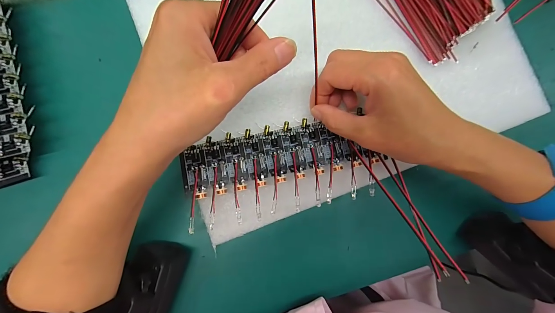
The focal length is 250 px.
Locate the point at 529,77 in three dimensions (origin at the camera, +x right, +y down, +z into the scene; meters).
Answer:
(0.227, -0.071, 0.224)

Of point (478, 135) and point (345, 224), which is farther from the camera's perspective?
point (345, 224)

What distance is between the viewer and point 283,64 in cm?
14.4

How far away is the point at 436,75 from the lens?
0.719 feet

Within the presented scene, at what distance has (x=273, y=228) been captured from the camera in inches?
8.29

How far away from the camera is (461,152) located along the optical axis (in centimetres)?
15.1

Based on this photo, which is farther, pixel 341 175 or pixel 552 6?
pixel 552 6

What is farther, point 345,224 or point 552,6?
point 552,6

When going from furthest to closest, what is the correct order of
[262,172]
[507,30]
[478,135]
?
[507,30]
[262,172]
[478,135]

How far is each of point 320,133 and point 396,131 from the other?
64mm

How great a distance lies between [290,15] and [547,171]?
8.26 inches

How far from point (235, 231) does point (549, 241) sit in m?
0.22

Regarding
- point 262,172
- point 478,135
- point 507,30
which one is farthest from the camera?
point 507,30

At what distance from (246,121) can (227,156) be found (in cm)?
3.3

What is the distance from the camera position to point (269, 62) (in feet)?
0.45

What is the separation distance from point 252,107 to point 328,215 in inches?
4.41

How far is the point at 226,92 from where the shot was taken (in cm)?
12.2

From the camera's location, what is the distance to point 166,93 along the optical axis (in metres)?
0.11

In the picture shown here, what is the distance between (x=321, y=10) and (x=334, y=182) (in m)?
0.15

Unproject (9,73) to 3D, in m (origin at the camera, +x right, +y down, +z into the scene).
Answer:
(-0.204, -0.063, 0.189)

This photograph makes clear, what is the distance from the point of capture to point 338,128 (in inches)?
6.93

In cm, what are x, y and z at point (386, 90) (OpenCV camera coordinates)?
(6.4, -3.9, 14.8)

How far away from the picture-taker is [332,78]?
16.7 cm
